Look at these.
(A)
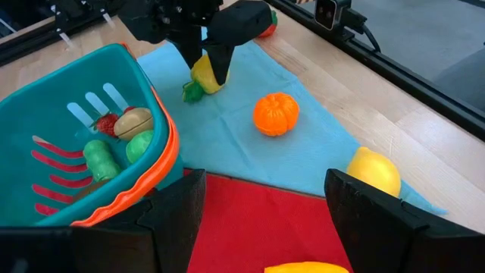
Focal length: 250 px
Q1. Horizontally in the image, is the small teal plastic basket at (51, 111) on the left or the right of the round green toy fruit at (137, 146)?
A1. left

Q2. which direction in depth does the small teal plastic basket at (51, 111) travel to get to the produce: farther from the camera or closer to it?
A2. closer

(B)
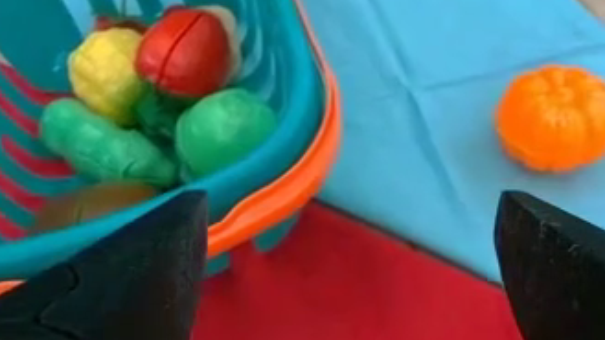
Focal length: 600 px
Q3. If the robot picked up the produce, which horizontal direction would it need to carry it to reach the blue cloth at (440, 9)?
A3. right

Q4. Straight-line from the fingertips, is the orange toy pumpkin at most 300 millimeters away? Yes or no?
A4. yes

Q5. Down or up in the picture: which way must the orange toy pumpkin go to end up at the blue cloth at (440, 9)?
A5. up

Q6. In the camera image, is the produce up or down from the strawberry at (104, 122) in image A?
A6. down

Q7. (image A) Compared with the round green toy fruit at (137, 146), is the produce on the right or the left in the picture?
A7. right

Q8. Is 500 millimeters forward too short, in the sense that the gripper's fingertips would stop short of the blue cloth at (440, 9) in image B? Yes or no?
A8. no

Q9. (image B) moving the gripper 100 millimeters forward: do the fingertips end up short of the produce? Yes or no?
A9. yes

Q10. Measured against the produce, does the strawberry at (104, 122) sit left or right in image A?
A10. left

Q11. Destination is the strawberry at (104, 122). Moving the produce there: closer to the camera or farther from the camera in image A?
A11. farther

